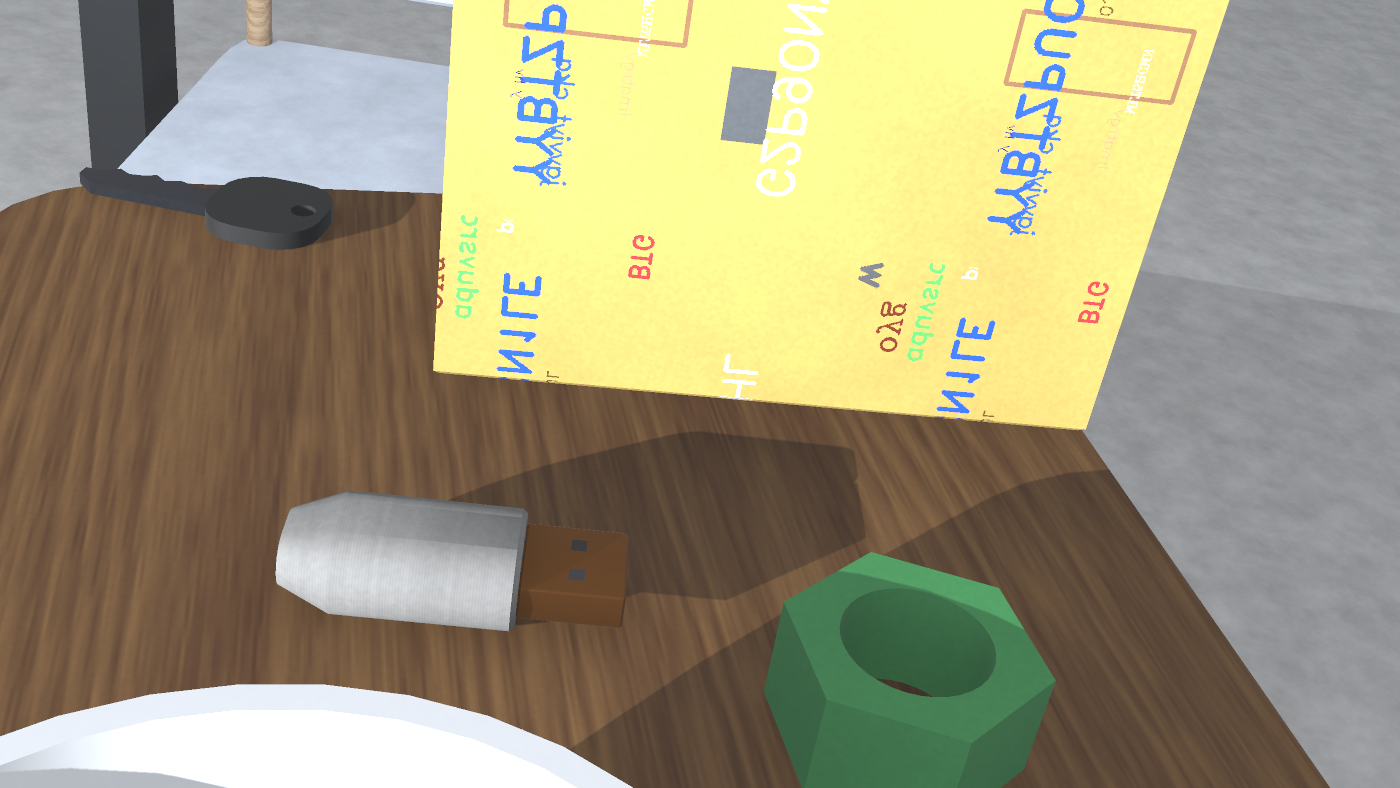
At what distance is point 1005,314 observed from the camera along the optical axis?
21.6cm

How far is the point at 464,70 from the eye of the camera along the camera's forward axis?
0.631ft

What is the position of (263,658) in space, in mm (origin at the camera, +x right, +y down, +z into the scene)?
(-47, 29, 166)

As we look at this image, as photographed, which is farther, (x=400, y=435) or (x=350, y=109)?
(x=350, y=109)

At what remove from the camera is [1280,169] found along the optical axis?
3.13 meters

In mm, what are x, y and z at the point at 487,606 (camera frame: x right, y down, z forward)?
(-23, 23, 168)

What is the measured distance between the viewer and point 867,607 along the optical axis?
0.17 meters

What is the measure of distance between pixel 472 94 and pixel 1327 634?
1.86 meters

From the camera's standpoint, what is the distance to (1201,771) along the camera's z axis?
0.17 metres

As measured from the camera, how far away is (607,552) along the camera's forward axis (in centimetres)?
17.7

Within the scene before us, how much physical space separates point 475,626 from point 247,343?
69mm

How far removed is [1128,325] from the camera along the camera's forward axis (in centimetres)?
245.7

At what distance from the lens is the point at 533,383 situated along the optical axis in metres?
0.22

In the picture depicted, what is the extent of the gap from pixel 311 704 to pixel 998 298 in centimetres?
12.0

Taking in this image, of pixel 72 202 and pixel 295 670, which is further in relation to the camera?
pixel 72 202

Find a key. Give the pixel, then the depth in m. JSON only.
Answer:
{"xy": [229, 206], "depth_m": 0.244}

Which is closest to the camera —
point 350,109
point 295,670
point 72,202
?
point 295,670
